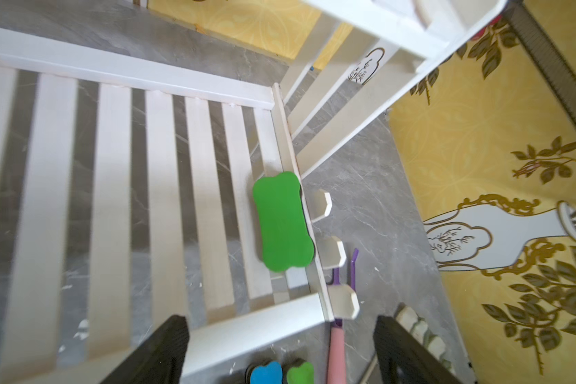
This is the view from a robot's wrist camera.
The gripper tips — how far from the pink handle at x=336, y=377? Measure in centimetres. 27.2 centimetres
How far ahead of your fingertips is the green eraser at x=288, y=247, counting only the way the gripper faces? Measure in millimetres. 76 millimetres
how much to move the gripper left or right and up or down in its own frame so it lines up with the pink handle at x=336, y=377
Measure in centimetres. right by 7.6 centimetres; down by 23.9 centimetres
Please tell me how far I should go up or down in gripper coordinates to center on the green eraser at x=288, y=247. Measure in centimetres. down by 2.0 centimetres
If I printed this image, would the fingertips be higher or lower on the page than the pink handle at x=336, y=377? higher
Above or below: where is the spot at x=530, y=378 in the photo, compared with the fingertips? below
